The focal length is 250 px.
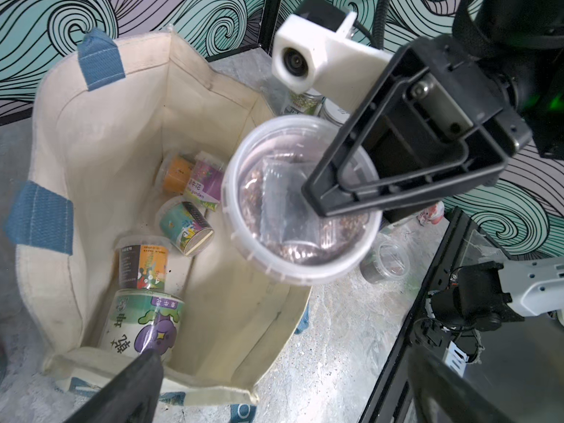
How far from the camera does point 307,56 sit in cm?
14.9

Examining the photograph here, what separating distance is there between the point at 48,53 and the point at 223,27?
0.381 meters

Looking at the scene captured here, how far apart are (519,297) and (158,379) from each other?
447 millimetres

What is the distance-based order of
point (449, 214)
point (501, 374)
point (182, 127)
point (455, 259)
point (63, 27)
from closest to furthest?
point (182, 127), point (63, 27), point (501, 374), point (455, 259), point (449, 214)

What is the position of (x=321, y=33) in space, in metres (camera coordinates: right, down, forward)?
(0.023, -0.096, 0.144)

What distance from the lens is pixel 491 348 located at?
1.551 ft

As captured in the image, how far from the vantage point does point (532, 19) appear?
127 millimetres

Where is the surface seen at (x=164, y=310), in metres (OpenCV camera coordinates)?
(-0.143, 0.113, 0.299)

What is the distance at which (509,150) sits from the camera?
4.18 inches

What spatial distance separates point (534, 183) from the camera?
1.771ft

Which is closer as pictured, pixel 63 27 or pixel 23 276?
pixel 23 276

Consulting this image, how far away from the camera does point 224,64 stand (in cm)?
64.1

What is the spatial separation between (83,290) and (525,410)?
0.699 metres

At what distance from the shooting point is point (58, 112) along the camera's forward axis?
0.208m

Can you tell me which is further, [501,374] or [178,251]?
[501,374]

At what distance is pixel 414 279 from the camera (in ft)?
1.639

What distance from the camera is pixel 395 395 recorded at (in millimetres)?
384

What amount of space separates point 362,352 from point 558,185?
0.543 m

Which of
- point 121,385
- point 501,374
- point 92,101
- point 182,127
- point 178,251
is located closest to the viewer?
point 121,385

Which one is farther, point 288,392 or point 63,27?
point 63,27

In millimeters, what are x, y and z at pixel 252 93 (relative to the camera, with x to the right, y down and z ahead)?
(-34, -127, 286)

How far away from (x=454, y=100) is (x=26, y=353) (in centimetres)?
45.9

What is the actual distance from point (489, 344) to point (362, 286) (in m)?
0.286
